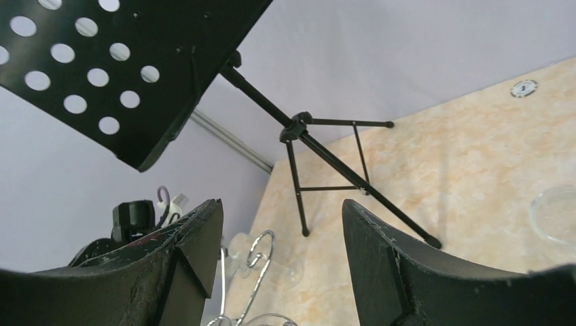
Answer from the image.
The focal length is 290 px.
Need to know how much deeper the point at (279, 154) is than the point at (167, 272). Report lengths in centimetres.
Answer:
About 99.6 cm.
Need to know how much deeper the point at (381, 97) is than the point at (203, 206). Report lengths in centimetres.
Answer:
About 59.4 cm.
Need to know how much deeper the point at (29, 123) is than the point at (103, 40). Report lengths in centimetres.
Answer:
About 33.6 cm.
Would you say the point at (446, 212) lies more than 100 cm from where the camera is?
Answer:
No.
